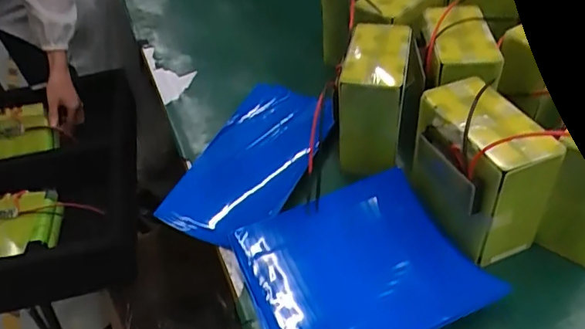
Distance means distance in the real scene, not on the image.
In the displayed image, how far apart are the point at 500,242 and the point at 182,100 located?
512 millimetres

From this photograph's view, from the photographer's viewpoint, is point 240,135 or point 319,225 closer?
point 319,225

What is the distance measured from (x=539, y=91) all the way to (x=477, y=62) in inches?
3.58

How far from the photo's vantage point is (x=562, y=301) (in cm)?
50.4

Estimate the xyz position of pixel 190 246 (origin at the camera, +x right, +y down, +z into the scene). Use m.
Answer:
(-0.218, 0.175, 1.070)

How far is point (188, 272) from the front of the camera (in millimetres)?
1122

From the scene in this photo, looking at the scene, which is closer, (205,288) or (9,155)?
(9,155)

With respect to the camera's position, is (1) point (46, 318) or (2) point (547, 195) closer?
(2) point (547, 195)

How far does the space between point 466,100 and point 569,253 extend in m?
0.20

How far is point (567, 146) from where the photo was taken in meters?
0.47

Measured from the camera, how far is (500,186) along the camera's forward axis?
1.526 ft

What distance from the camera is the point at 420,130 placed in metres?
0.56

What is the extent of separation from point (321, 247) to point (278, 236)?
5.3cm

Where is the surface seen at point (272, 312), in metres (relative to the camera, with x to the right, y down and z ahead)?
(-0.020, 0.154, 0.523)

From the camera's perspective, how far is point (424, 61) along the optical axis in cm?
64.5

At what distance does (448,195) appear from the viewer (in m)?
0.55

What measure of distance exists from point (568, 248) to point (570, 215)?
46 mm

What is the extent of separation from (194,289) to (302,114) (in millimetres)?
618

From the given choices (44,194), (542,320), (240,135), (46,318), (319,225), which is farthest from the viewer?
(46,318)

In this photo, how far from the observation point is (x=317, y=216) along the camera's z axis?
57.3cm

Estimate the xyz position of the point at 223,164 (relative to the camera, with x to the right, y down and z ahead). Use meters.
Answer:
(-0.092, -0.001, 0.670)

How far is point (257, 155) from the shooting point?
710mm

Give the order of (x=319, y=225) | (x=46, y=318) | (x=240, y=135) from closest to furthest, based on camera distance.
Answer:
1. (x=319, y=225)
2. (x=240, y=135)
3. (x=46, y=318)
